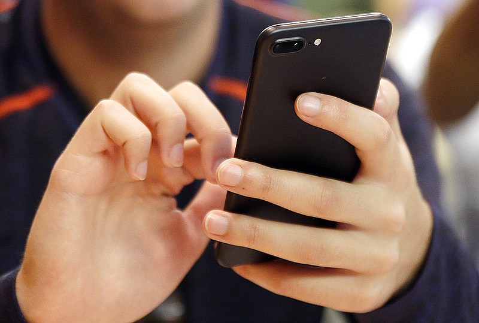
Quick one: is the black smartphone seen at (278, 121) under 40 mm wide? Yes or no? no
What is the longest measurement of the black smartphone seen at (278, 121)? roughly 160 mm
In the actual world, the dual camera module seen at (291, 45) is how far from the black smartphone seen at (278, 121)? roughly 47 mm
